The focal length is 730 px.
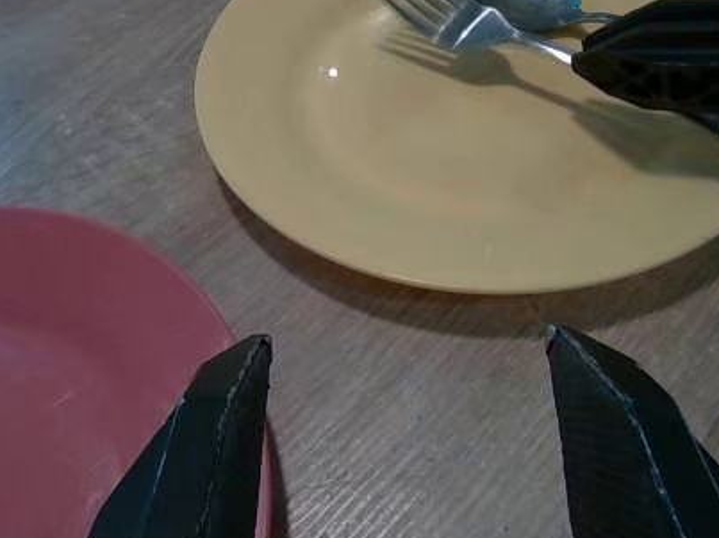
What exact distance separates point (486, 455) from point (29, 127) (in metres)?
0.217

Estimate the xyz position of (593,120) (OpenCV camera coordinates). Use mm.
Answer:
(79, -50, 251)

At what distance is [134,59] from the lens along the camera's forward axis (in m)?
0.309

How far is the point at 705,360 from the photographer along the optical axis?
0.664 ft

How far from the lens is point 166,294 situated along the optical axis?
0.690ft

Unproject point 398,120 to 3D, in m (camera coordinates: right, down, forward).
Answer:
(0.014, -0.053, 0.260)

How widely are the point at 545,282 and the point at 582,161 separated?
0.060 m

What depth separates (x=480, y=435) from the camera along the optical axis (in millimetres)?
196

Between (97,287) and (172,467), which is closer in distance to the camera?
(172,467)

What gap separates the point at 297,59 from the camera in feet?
0.907

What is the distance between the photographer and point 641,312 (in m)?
0.212

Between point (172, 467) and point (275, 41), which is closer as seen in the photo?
point (172, 467)

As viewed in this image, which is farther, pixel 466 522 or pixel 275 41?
pixel 275 41

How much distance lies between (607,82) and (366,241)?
9.8 centimetres

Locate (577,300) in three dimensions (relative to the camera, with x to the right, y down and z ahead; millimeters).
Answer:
(63, 9, 216)

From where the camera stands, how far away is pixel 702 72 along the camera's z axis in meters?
0.213

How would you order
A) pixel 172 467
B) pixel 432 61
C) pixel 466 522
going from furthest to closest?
pixel 432 61 → pixel 466 522 → pixel 172 467

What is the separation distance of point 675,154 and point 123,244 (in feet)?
0.570

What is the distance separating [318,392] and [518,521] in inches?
2.45

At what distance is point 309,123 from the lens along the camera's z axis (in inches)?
10.19

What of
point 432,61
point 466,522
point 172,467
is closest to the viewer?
point 172,467

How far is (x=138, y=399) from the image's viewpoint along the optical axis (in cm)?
20.2

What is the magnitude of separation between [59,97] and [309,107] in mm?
111
